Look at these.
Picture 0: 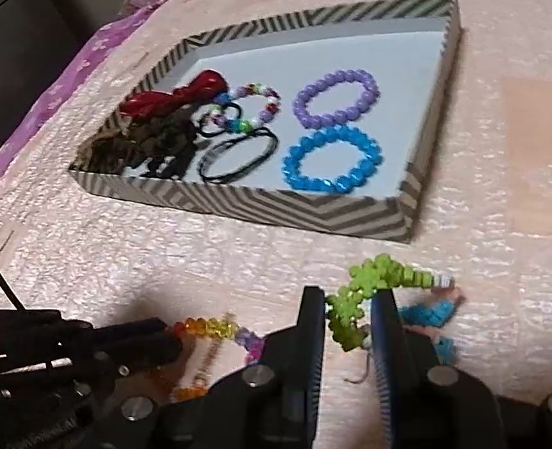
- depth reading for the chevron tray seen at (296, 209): 20.9 centimetres
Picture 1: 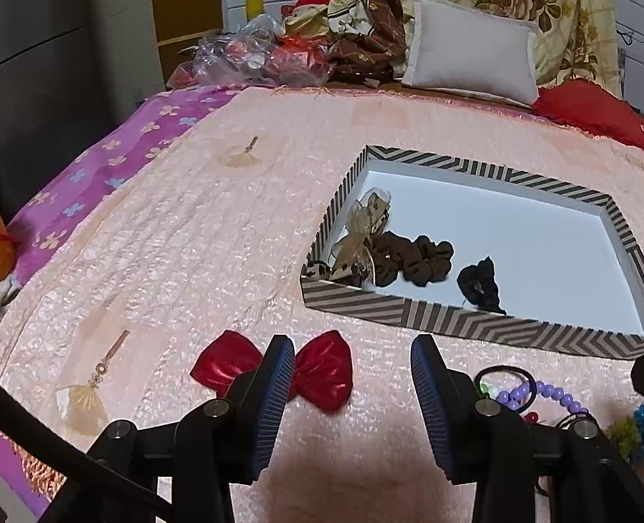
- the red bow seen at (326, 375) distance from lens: 21.4 centimetres
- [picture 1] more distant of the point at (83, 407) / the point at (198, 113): the point at (198, 113)
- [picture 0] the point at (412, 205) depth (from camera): 18.8 centimetres
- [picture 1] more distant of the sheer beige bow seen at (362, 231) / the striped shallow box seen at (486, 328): the sheer beige bow
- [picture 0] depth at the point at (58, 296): 29.9 centimetres
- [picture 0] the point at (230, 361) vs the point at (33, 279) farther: the point at (33, 279)
